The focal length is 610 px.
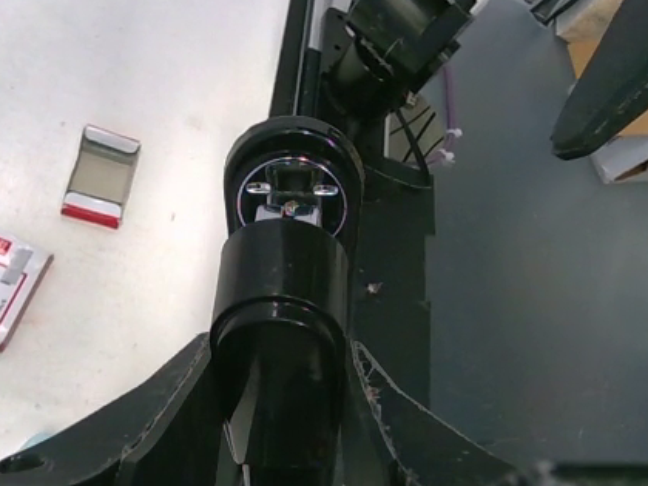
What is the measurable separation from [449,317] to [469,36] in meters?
0.345

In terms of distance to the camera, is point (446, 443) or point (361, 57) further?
point (361, 57)

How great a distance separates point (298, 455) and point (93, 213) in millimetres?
307

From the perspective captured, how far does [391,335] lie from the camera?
1.556 ft

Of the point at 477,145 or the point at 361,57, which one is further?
the point at 477,145

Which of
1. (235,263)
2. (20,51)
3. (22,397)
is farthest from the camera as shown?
(20,51)

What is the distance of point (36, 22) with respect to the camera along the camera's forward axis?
45.0 centimetres

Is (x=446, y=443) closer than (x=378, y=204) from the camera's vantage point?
Yes

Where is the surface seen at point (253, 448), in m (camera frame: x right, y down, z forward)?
(-0.016, 0.048, 0.138)

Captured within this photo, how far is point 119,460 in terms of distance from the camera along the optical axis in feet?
0.236

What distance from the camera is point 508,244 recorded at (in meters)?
0.579

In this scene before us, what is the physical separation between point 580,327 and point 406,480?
566 millimetres

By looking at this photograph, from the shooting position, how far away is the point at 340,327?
4.74 inches

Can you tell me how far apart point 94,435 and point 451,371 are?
0.435 m

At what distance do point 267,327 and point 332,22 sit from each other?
513mm

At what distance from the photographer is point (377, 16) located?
1.450 ft

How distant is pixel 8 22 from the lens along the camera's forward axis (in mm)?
439

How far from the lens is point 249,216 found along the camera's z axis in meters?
0.161

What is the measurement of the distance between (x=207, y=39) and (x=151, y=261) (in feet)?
0.695

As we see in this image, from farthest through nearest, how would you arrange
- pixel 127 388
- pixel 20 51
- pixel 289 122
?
pixel 20 51 → pixel 127 388 → pixel 289 122

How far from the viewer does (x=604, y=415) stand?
1.786 ft

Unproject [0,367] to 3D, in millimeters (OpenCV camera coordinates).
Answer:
(-189, 73, 342)

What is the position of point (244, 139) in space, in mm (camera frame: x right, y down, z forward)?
(-20, -26, 155)
